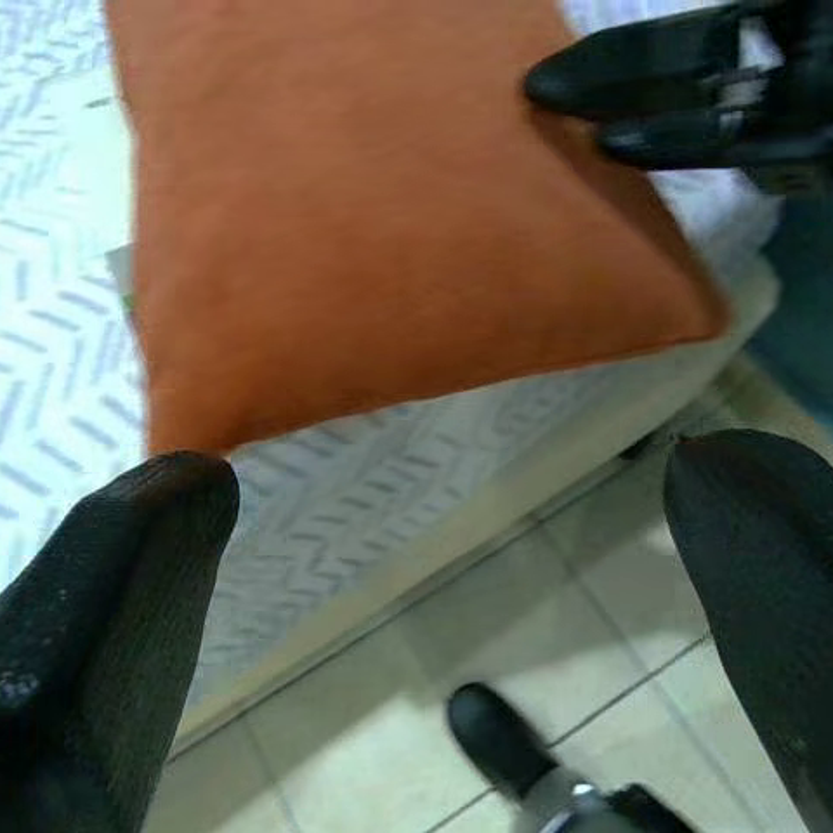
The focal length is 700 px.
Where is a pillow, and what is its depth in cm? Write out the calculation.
Position in the image: (368, 233)
Edges: (136, 229), (647, 185)
Size in the image = sqrt((647 - 136)^2 + (229 - 185)^2) = 513 px
Physical size: about 20.0 cm
Distance = focal length * physical size / size in the image = 700 * 20.0 / 513 = 27.3 cm
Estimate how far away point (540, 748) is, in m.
0.674
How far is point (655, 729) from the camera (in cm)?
68.7
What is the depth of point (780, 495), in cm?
7.5
